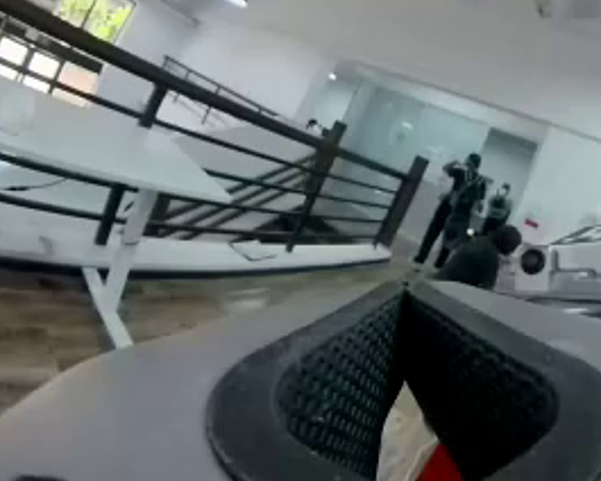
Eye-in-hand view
Quick sanity check: the spot at pixel (x=500, y=125) more than 9m out from the camera? Write 1 for yes and 0 for no.

0

Please verify whether the lens is less than 8m from the spot at pixel (x=277, y=10). Write 1 for yes and 0 for no.

1

Tell me how far it is between the spot at pixel (x=96, y=73) and the spot at pixel (x=500, y=125). (in m)

Straight line: 8.1m.

I'd like the distance from the camera to the spot at pixel (x=187, y=32). (in m)

7.0m or so.

